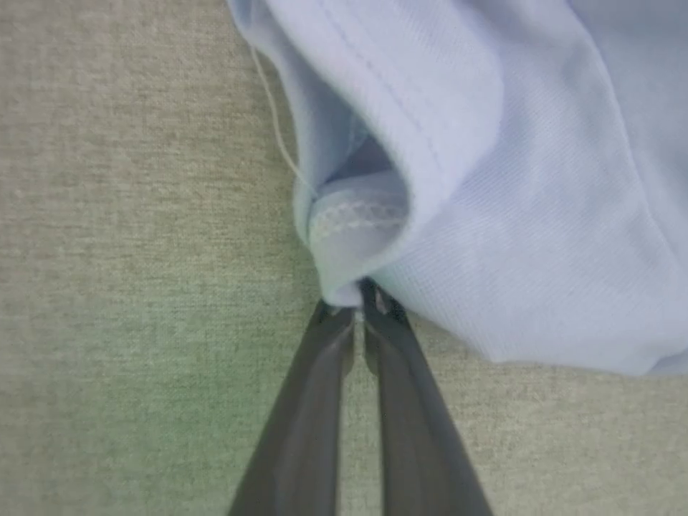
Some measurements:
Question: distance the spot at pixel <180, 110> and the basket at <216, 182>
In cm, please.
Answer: not in this picture

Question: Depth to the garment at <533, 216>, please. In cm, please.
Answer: 8.9 cm

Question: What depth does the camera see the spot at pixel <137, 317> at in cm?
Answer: 9.1 cm

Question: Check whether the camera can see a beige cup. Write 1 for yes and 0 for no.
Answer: 0

